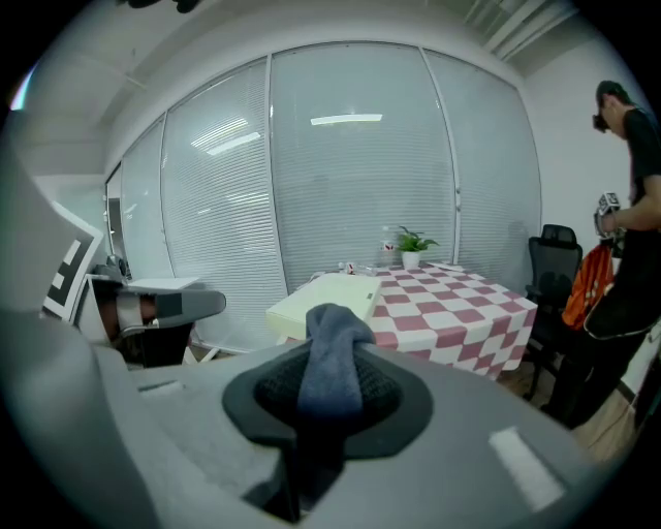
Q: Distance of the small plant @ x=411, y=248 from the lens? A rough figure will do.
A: Its depth is about 0.76 meters.
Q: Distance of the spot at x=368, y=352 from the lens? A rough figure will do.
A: Its depth is about 0.09 meters.
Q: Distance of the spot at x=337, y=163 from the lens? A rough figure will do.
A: Its depth is about 0.77 meters.
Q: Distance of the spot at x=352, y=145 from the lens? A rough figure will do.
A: Its depth is about 0.73 meters.
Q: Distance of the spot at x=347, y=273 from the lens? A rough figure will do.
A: Its depth is about 0.80 meters.
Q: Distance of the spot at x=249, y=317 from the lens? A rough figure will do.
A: Its depth is about 1.06 meters.
